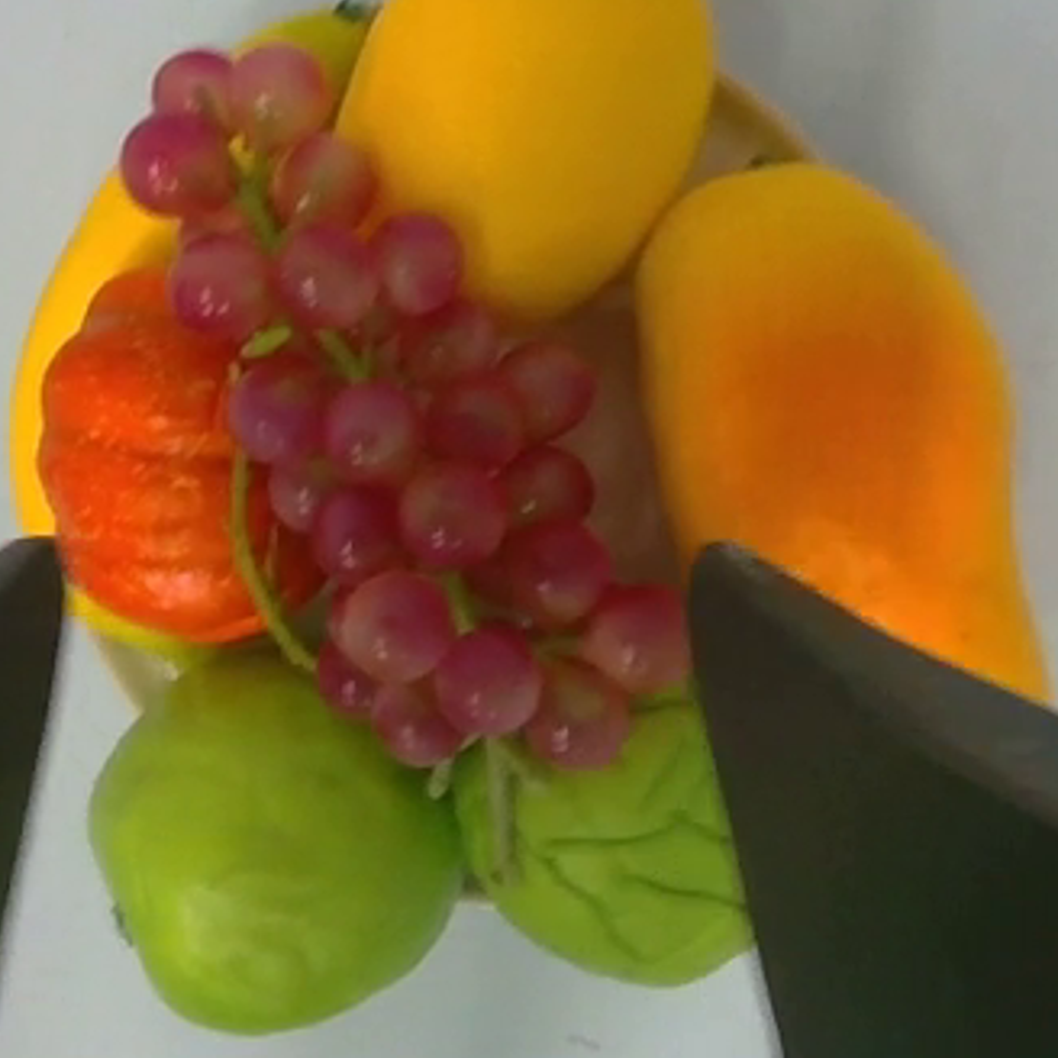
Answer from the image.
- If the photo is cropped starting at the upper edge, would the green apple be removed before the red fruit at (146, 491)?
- No
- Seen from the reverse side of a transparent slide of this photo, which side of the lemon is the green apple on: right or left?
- Right
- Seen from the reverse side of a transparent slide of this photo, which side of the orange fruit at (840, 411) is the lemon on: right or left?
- Right
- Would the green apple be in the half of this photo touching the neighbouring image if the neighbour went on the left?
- Yes
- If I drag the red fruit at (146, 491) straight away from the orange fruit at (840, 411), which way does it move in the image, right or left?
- Left
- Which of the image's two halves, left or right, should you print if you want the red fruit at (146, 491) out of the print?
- Right
